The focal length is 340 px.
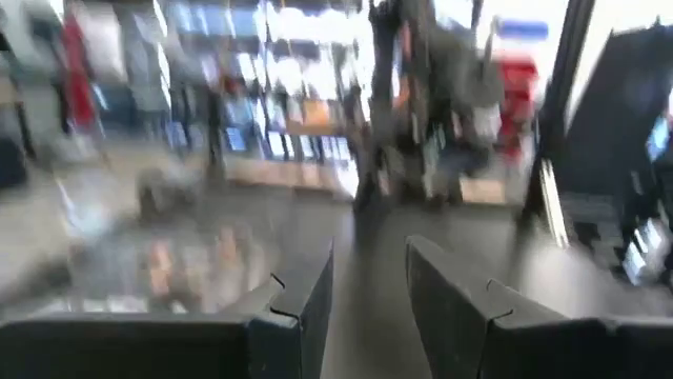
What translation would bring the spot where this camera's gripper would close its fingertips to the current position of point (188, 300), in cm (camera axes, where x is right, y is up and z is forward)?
(-18.7, -10.7, 28.7)

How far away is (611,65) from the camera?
682 mm

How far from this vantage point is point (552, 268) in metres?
0.496

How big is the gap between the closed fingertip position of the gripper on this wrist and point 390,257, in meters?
0.409

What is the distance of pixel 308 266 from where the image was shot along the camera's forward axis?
0.080 m

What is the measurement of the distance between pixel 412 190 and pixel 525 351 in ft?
1.352

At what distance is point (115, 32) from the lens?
2.210 m

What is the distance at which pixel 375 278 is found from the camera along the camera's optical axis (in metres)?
0.450

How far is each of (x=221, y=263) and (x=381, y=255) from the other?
23.1cm

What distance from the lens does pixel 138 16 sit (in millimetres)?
2144

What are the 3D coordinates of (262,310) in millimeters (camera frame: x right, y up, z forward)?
(-14, -21, 60)

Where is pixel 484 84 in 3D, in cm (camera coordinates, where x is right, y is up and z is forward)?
(17.2, 12.9, 40.2)

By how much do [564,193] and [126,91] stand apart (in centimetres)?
259.6

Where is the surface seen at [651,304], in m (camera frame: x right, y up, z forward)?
(0.391, -0.140, 0.423)

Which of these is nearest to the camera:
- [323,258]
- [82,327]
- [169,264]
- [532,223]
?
[82,327]

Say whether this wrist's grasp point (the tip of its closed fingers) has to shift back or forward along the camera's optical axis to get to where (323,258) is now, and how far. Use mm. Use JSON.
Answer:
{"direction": "back", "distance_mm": 22}

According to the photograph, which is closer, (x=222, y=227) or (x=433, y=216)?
(x=222, y=227)

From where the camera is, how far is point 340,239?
0.558 meters

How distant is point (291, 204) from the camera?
70.2 centimetres

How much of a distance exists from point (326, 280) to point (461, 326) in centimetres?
3.3

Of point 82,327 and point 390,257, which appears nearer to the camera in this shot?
point 82,327

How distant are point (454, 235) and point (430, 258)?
1.783 ft

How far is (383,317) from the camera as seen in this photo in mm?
375

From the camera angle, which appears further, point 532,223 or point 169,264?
point 532,223

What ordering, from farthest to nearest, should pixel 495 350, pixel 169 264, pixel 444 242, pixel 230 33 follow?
pixel 230 33 > pixel 444 242 > pixel 169 264 > pixel 495 350

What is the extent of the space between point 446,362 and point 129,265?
0.500m

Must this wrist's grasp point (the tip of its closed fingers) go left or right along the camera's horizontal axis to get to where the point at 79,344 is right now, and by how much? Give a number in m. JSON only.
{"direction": "left", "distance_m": 0.037}
